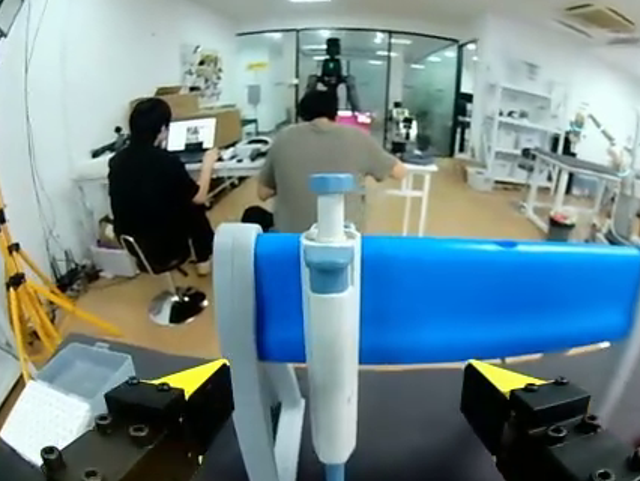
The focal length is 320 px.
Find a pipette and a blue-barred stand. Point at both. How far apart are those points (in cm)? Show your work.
Pipette: pixel (329, 370), depth ≈ 12.9 cm
Blue-barred stand: pixel (480, 295), depth ≈ 15.7 cm
Gap across the image ≈ 8.2 cm
Depth gap = 15.7 − 12.9 = 2.8 cm
Distance = √(gap across the image² + depth gap²) = √(8.2² + 2.8²) = 8.7 cm
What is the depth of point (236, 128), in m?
3.309
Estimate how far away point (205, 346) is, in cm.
143.7
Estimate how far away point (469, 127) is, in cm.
512.5
